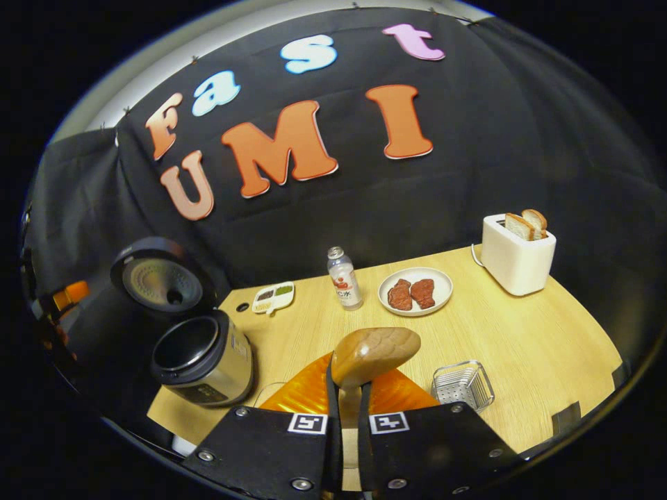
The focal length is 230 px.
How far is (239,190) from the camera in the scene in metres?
0.734

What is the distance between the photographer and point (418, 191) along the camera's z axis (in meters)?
0.676

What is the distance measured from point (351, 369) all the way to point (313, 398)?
0.95 inches

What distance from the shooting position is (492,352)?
304mm

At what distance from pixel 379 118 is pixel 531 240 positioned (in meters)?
0.576

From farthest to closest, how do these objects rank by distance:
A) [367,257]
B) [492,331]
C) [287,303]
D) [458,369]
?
[367,257], [287,303], [492,331], [458,369]

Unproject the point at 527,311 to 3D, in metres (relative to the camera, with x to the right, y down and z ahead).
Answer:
(0.441, 0.157, 0.347)

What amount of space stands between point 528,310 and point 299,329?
59.0cm

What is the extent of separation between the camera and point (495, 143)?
1.754 feet

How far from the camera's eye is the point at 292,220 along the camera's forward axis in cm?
78.4

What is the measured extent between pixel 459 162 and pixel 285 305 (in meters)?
0.782

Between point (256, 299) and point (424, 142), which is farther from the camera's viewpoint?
point (256, 299)

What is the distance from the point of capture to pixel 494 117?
0.486 metres

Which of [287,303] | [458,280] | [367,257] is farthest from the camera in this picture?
[367,257]

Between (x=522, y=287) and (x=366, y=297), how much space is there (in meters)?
0.432

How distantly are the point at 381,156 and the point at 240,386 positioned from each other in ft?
2.562

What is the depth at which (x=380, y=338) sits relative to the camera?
0.282ft

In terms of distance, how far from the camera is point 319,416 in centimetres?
6.1

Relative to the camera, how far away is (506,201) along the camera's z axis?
0.629 meters

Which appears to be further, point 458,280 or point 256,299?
point 256,299

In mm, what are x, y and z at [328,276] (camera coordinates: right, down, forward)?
(-17, 110, 829)

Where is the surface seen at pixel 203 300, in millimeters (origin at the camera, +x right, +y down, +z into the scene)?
(-298, 128, 439)

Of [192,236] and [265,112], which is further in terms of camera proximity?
[192,236]
